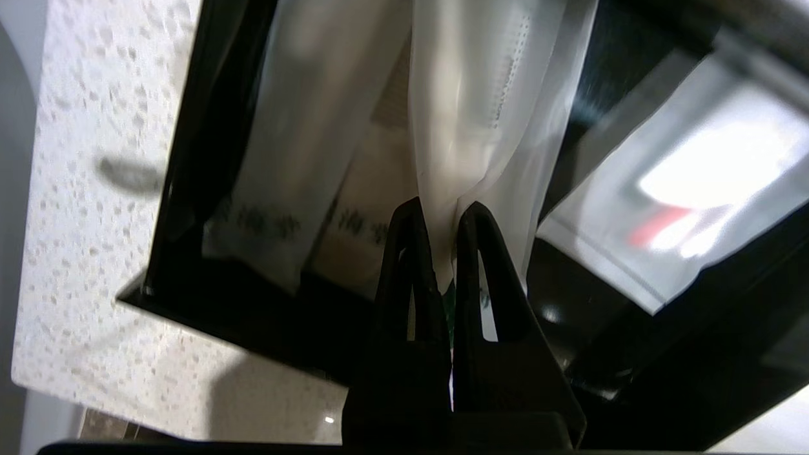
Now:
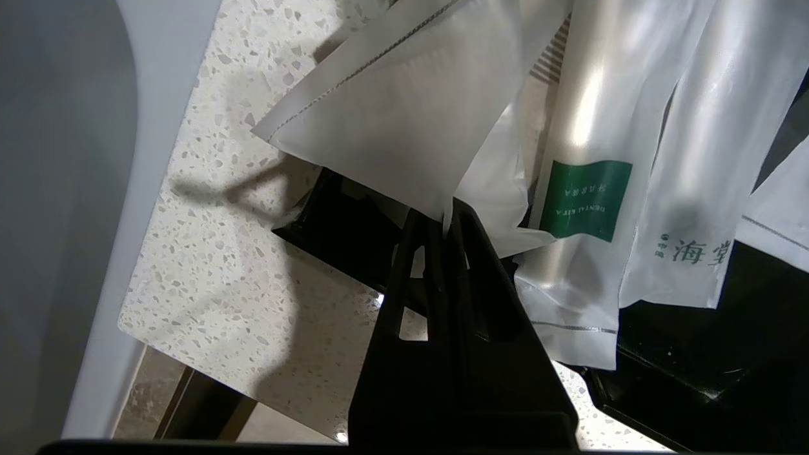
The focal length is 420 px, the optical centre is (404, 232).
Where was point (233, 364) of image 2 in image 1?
[145, 405]
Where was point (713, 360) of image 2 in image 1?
[607, 364]
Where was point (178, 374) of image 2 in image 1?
hidden
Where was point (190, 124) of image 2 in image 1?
[42, 173]
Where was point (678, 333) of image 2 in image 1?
[571, 342]
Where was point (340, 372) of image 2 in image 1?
[255, 403]
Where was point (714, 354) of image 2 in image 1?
[607, 358]
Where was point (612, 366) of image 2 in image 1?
hidden
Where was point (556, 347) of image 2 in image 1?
hidden
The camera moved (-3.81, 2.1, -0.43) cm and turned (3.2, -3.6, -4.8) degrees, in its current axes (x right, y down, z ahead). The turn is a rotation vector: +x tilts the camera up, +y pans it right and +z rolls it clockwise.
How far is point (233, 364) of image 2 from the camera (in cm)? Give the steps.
Match in image 1: (145, 405)
Lens distortion: small
Corrected for the turn = (145, 405) rotated by (-3.2, 3.6, 4.8) degrees = (161, 405)
Shift in x = 161 - 233 = -72 px
Pixels from centre = 161 - 404 = -243 px
Depth = (focal length * move right - pixels from centre * move ahead) / shift = (420 * (-3.81) - (-243) * (-0.43)) / (-72) = (-1600.2 - 104.49) / (-72) = -1704.69 / (-72) = 23.7 cm
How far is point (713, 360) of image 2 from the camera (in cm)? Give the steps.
Match in image 1: (607, 364)
Lens distortion: small
Corrected for the turn = (607, 364) rotated by (-3.2, 3.6, 4.8) degrees = (632, 414)
Shift in x = 632 - 713 = -81 px
Pixels from centre = 632 - 404 = 228 px
Depth = (focal length * move right - pixels from centre * move ahead) / shift = (420 * (-3.81) - 228 * (-0.43)) / (-81) = (-1600.2 - (-98.04)) / (-81) = -1502.16 / (-81) = 18.5 cm
